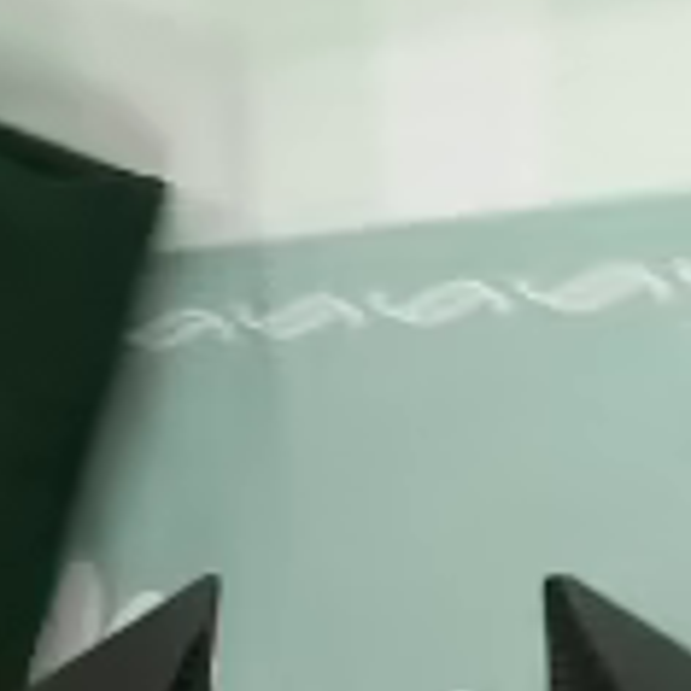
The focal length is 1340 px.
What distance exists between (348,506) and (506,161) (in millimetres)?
94

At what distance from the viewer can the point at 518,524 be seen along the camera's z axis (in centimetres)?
31.4

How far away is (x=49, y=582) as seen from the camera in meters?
0.371

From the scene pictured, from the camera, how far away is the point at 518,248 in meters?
0.304

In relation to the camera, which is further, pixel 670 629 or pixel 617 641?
pixel 670 629

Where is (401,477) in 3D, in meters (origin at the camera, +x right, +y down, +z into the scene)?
(0.014, 0.032, 0.325)

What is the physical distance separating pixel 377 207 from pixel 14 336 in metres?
0.098

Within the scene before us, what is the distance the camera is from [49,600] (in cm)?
37.3

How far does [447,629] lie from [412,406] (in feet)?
0.182

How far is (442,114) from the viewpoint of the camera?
0.306m

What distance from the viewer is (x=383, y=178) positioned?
315 millimetres

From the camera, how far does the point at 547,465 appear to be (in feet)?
1.014

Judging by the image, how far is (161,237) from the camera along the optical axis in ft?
1.116

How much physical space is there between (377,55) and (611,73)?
5.5 cm

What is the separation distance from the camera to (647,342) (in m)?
0.296

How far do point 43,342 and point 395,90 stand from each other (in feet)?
0.358

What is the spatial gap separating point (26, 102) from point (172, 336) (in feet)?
0.232

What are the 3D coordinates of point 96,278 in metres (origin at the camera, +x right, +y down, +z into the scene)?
(-0.062, -0.017, 0.333)

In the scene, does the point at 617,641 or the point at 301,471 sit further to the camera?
the point at 301,471

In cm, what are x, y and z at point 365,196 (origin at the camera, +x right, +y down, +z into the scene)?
(0.5, -3.5, 31.7)
